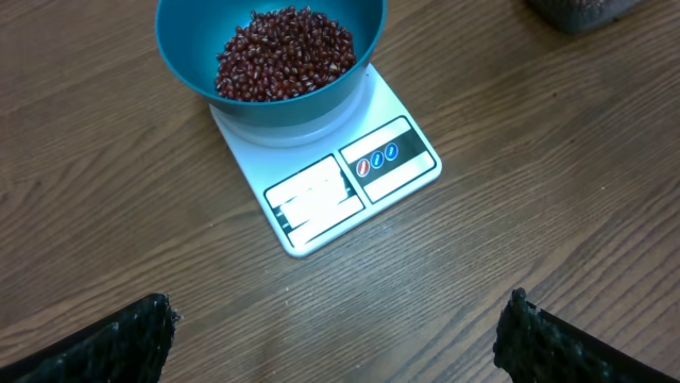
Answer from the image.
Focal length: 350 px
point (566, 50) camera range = 35.1 centimeters
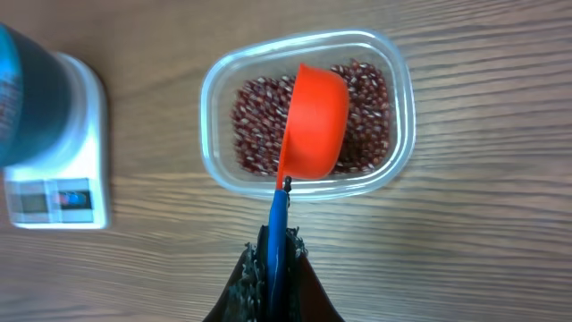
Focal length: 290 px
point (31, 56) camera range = 28.5 centimeters
